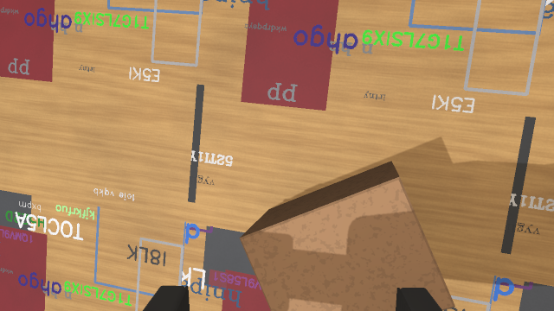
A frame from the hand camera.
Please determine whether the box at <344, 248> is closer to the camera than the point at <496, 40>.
Yes.
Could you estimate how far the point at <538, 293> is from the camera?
18.8 centimeters.
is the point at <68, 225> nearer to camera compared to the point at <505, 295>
No.
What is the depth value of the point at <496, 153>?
18.6 centimeters.
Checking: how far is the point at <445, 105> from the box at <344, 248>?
8.7 centimeters.
